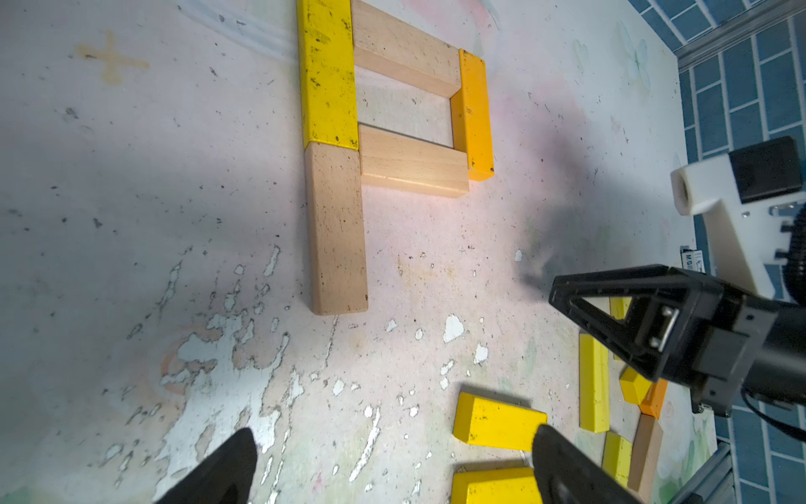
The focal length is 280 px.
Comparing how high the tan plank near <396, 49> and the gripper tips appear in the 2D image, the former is higher.
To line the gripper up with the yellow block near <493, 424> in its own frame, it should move 7.2 cm to the right and 9.7 cm down.
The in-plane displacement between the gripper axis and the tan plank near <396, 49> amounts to 0.1 cm to the right and 12.5 cm up.
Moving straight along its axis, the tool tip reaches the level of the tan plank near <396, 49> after 16.6 cm.
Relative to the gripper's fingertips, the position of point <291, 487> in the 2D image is lower.
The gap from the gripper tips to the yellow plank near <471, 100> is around 22.2 cm.
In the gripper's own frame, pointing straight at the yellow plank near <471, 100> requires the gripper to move up.
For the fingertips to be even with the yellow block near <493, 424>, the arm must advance 7.3 cm.
